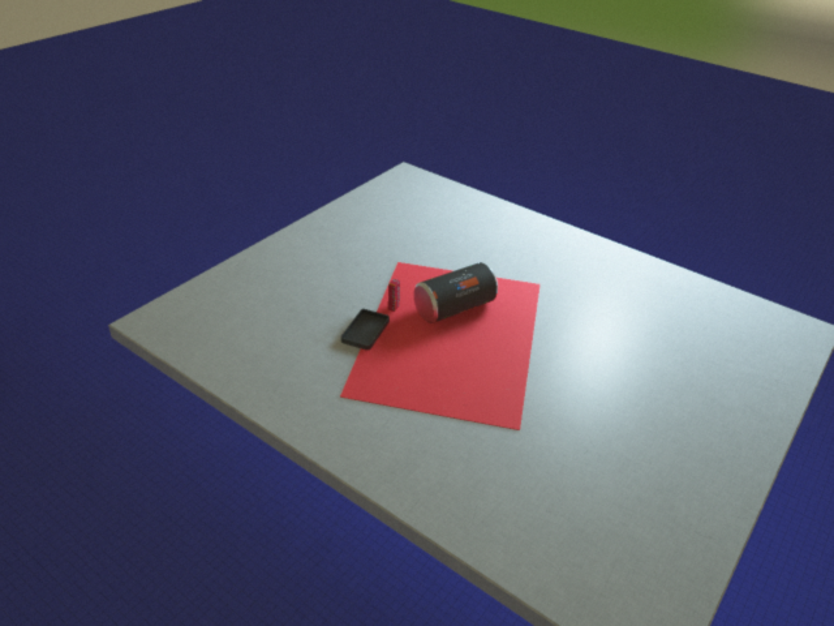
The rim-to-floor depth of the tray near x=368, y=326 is 0.8 cm.
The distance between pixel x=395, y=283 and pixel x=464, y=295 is 10.8 cm.
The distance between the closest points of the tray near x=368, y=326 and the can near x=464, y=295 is 4.6 cm.
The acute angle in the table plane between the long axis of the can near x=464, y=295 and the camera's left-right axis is 32 degrees.
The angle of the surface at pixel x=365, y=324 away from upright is 89 degrees.
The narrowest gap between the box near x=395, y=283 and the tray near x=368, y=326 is 2.2 cm.
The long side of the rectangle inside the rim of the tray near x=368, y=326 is 7.5 cm.
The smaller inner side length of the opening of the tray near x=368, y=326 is 4.5 cm.
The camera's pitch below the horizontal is 38 degrees.
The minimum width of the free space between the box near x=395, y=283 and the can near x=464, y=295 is 2.3 cm.
